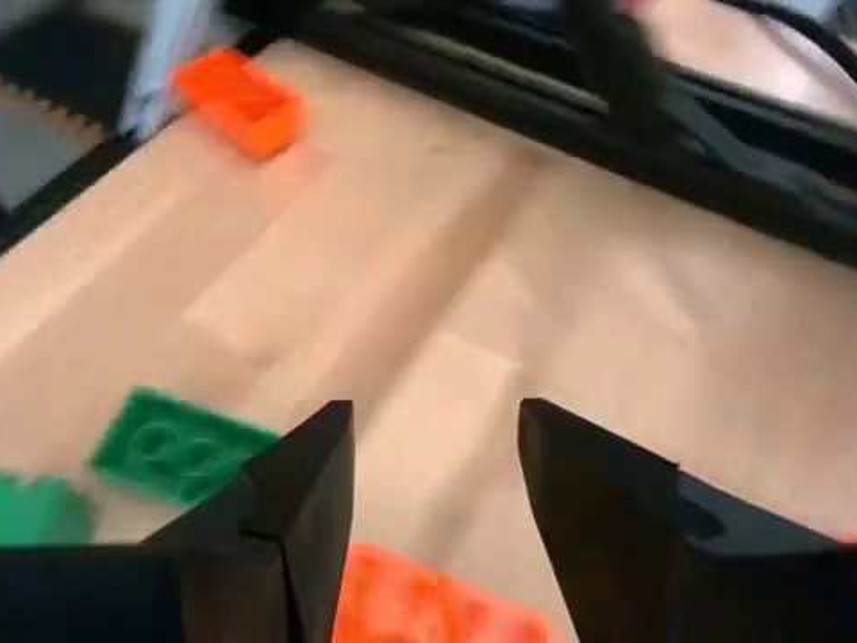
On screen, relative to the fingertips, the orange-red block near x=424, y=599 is lower.
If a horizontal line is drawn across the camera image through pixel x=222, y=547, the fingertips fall above it.
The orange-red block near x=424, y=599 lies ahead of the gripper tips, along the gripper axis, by 3.7 centimetres.
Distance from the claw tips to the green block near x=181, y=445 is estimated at 11.4 centimetres.
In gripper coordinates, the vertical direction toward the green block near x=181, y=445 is down.
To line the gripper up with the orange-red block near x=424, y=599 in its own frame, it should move 0.1 centimetres right and 8.2 centimetres down.
